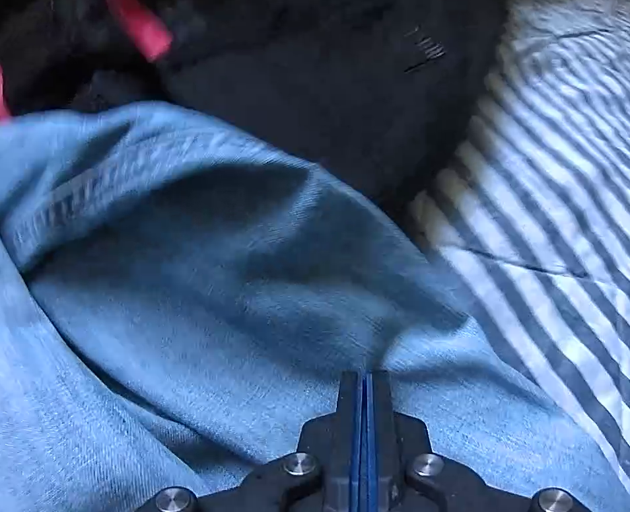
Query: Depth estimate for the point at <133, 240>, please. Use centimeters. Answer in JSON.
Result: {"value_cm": 12.6}
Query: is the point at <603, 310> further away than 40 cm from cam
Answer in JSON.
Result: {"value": false}
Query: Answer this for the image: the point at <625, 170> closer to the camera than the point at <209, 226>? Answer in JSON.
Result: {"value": false}
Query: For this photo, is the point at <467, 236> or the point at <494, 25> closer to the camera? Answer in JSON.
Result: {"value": "point at <467, 236>"}
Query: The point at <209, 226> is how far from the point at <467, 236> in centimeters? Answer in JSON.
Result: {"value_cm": 11.7}
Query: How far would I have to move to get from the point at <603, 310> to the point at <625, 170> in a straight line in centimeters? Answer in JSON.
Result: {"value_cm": 11.4}
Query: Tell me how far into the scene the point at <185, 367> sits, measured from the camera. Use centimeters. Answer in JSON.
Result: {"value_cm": 12.2}
